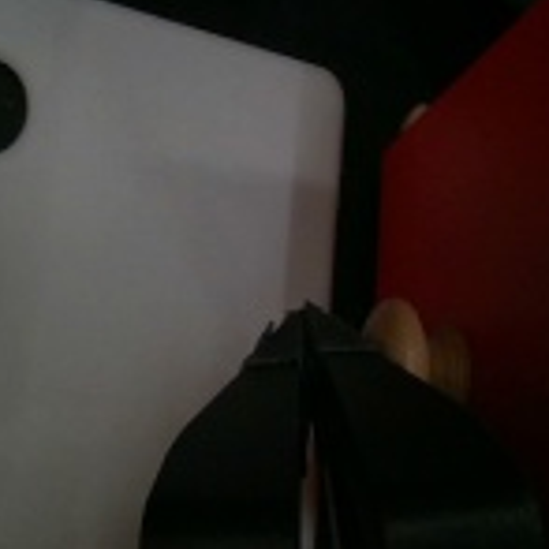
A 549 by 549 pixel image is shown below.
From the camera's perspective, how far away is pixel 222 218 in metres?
0.18

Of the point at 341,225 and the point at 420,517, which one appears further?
the point at 341,225

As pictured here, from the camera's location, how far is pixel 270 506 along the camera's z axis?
7.4cm

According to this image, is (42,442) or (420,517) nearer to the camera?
(420,517)

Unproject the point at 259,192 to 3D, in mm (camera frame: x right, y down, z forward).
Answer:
(-5, -19, 182)

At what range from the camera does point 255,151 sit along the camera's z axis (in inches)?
7.23

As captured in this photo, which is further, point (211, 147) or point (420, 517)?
point (211, 147)

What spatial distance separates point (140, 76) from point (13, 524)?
0.10 meters

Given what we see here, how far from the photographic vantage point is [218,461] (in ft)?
0.27

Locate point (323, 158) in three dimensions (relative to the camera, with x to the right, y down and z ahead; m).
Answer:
(0.016, -0.028, 0.190)

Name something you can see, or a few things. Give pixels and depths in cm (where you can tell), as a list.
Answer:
- white board [61,352]: 15.8 cm
- knob [408,352]

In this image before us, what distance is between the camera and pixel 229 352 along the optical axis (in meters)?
0.17

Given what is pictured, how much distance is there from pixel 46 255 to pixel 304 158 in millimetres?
81

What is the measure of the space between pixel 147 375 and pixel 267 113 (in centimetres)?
7.2

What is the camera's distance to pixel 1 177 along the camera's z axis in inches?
6.34

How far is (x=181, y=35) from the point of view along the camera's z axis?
0.599ft

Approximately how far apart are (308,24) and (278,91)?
2.3 cm

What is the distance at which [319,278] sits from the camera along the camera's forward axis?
0.599ft
